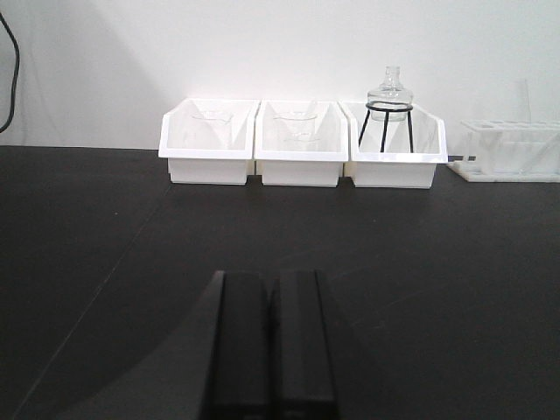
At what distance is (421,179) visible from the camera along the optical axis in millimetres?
708

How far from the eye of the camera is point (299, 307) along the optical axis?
0.310 feet

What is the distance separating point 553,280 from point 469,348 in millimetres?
172

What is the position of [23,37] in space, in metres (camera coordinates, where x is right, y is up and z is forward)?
(-0.471, 0.294, 0.827)

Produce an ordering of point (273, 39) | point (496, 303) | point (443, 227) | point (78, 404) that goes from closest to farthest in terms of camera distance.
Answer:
1. point (78, 404)
2. point (496, 303)
3. point (443, 227)
4. point (273, 39)

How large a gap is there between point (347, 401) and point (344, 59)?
827 mm

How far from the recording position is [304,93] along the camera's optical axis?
85.9cm

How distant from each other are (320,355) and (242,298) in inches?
1.01

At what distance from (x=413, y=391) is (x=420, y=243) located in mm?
246

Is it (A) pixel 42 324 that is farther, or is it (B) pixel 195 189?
(B) pixel 195 189

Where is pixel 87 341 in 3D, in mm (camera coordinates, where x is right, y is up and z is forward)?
(-155, -128, 368)

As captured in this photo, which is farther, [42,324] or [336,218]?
[336,218]

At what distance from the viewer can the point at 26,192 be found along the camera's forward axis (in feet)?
2.194

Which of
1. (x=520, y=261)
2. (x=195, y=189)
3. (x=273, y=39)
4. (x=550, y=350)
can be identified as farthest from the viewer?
(x=273, y=39)

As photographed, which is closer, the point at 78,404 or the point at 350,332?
the point at 350,332

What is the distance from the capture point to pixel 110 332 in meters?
0.378

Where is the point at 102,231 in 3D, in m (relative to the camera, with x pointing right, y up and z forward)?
(-0.214, -0.052, 0.556)

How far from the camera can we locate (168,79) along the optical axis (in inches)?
33.59

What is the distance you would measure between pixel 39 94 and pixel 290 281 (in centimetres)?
92.2

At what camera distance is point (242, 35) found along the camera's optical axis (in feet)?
2.688

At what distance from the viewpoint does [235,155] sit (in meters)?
0.688

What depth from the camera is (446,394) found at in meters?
0.322

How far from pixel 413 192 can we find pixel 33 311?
21.63 inches
